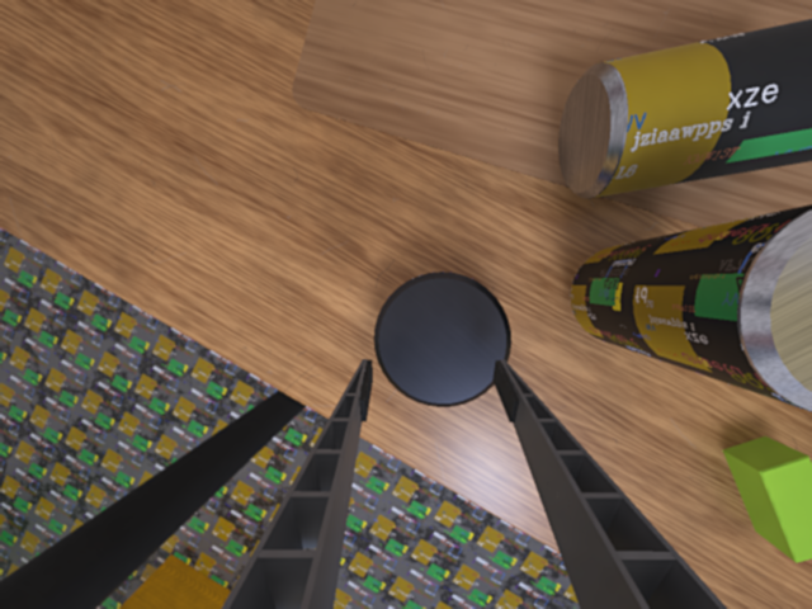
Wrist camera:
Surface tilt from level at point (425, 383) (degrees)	0 degrees
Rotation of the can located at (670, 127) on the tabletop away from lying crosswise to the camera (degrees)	8 degrees
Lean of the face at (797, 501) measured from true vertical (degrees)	90 degrees
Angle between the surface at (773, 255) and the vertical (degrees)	45 degrees
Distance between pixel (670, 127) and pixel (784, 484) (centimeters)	22.0 centimeters
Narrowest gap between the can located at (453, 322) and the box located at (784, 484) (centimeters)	16.4 centimeters
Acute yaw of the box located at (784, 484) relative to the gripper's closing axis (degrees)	66 degrees
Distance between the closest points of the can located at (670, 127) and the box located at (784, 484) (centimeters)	16.9 centimeters
